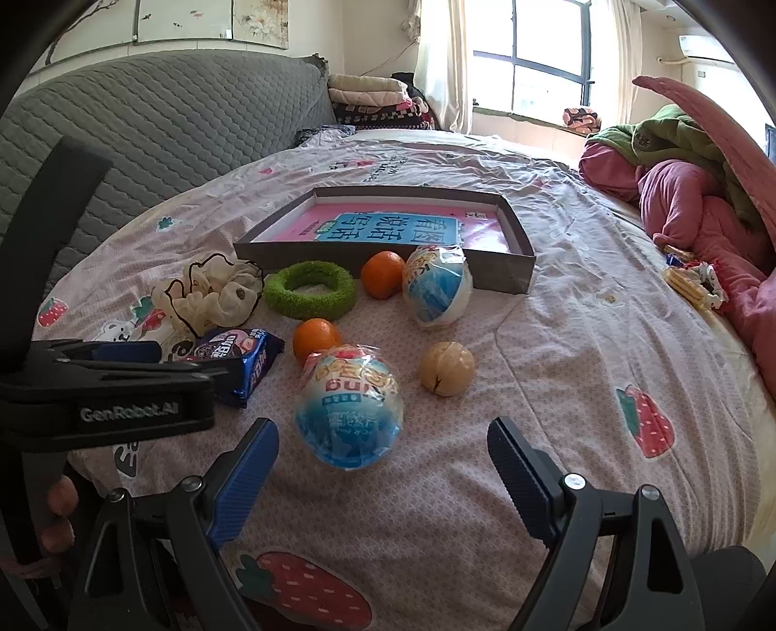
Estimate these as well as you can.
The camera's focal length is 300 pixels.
What depth would a depth sensor at the camera report for the shallow brown box located at (267,244)? Answer in centimeters. Answer in JSON. -> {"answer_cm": 26.8}
What does the toy egg located at (348,404) measure across? Answer in centimeters. Answer in JSON. -> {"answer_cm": 4.8}
depth of the blue snack packet located at (257,347)
Answer in centimeters. Answer in JSON. -> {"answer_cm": 18.7}
What's the camera's distance to the toy egg located at (348,404)? Answer in centimeters. Answer in JSON. -> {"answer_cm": 12.0}
